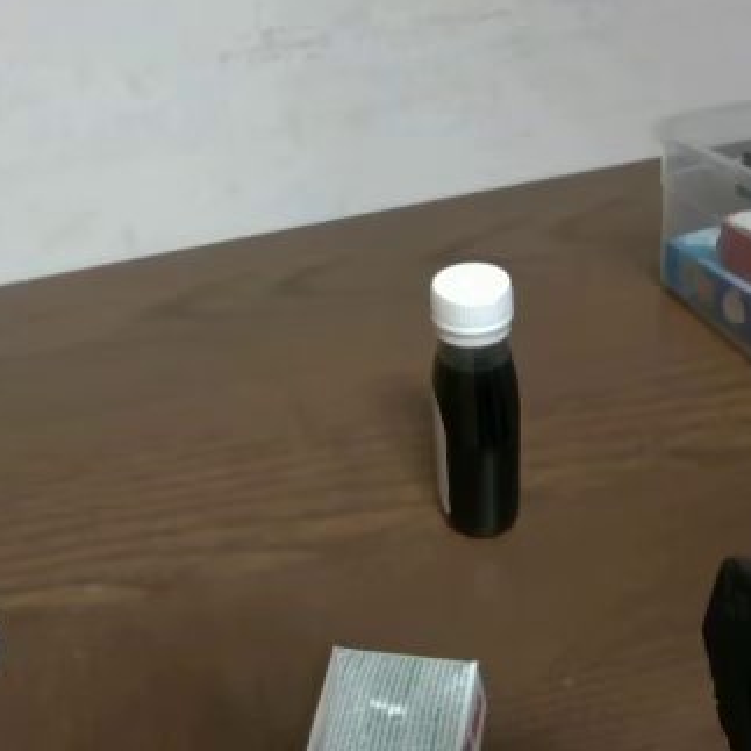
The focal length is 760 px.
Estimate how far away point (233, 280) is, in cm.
55.6
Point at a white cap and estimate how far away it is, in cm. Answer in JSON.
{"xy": [473, 284], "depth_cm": 27.8}
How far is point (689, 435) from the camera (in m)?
0.355
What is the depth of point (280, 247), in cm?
59.3
